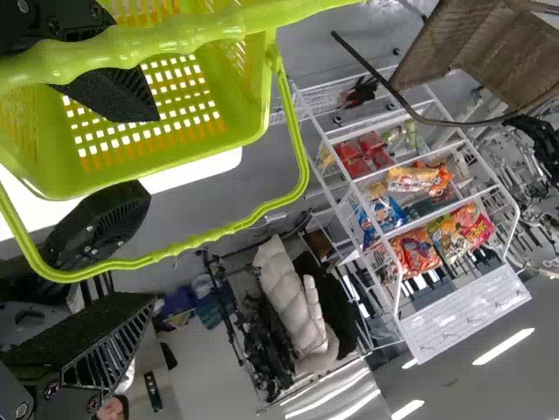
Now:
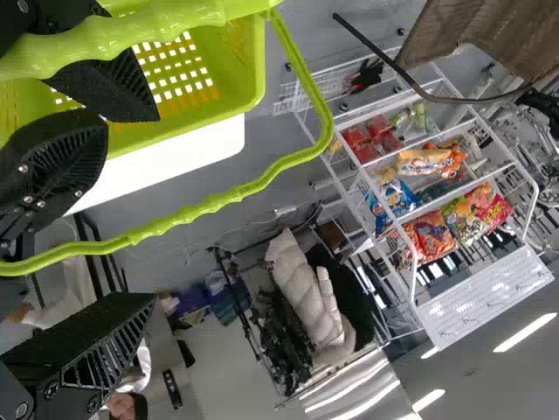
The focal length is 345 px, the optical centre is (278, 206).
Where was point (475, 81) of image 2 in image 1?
[466, 101]
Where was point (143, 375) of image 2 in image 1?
[126, 377]
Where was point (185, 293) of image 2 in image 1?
[170, 295]
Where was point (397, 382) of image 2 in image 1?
[378, 392]
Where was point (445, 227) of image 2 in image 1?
[430, 243]
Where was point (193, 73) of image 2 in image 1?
[201, 106]
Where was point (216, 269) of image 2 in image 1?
[203, 273]
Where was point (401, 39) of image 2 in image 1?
[396, 59]
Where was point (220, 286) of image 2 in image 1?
[207, 289]
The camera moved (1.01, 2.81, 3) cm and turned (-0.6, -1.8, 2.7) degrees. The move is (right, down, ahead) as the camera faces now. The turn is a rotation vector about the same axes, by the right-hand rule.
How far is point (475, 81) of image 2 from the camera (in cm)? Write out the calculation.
Same point in image 1: (466, 101)
Lens distortion: small
With the camera's turn undone = (466, 101) rotated by (0.6, 1.8, -2.7) degrees = (476, 86)
Parallax in y = 86 - 81 = 5 px, too small to triangulate
Estimated depth ≈ 287.5 cm
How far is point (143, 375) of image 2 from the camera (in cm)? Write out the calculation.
Same point in image 1: (126, 377)
Lens distortion: small
With the camera's turn undone = (126, 377) rotated by (0.6, 1.8, -2.7) degrees = (147, 377)
Parallax in x = 147 - 143 = 4 px, too small to triangulate
Estimated depth ≈ 178.0 cm
